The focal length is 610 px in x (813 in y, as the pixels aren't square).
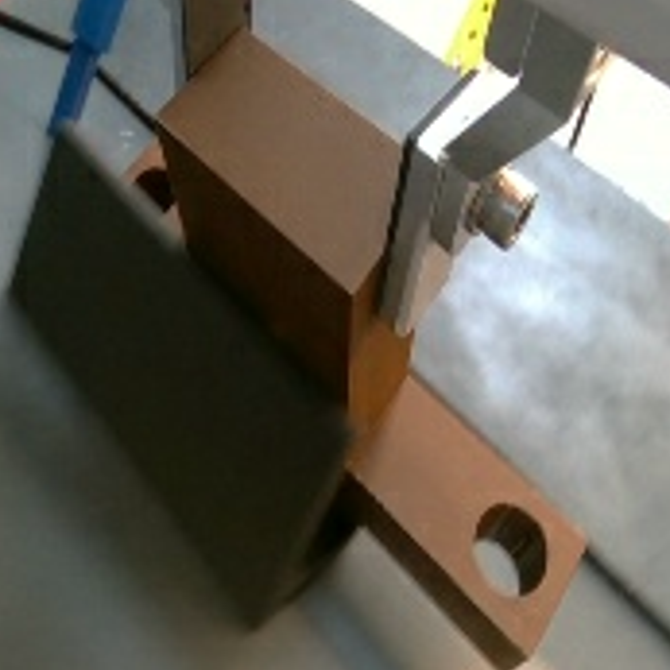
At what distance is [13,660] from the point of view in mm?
109

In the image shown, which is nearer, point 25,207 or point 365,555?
point 365,555

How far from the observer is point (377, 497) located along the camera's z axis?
178 millimetres

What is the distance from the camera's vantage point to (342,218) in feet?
0.42

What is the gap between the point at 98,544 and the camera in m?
0.14

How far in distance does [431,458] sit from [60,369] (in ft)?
0.38

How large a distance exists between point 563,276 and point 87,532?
1.144 feet

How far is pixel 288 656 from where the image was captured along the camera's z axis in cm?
15.6

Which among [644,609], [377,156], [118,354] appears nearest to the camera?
[377,156]

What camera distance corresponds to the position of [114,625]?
5.08 inches

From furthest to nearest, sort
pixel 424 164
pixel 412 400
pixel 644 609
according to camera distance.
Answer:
pixel 644 609 > pixel 412 400 > pixel 424 164

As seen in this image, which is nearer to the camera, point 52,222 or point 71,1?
point 52,222

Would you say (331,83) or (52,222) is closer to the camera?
(52,222)

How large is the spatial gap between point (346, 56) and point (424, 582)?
0.38 meters

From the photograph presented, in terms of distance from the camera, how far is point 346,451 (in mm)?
145

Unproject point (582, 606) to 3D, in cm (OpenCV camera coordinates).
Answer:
(11.4, 9.4, 29.7)

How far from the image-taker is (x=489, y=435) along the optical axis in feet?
1.20

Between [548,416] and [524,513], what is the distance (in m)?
0.20

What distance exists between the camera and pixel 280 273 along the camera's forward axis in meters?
0.14

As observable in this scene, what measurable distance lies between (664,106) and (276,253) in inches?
18.36

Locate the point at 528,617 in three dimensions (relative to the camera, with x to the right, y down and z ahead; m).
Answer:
(0.051, 0.057, 0.171)

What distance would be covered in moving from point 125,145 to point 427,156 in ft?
1.09

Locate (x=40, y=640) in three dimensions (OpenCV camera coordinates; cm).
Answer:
(-5.8, 4.6, 11.6)
